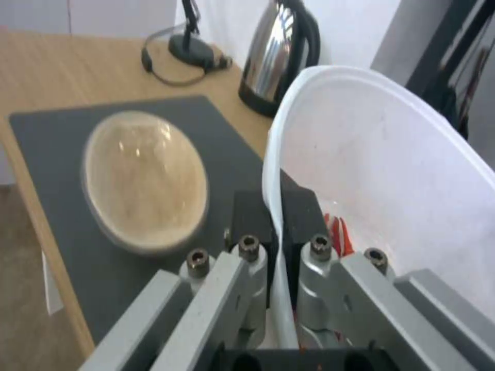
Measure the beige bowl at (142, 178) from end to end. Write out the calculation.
Real size ≈ 19.6 cm
Endpoints: (111, 115), (177, 246)
Size in the image = sqrt((177 - 111)^2 + (246 - 115)^2) = 147 px
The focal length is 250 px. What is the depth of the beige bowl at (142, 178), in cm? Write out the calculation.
Distance = focal length * real size / size in the image = 250 * 19.6 / 147 = 33.3 cm
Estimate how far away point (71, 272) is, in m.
0.279
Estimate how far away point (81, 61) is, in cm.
56.8
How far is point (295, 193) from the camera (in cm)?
11.7
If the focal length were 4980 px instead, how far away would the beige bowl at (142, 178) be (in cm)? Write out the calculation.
Distance = focal length * real size / size in the image = 4980 * 19.6 / 147 = 664.0 cm
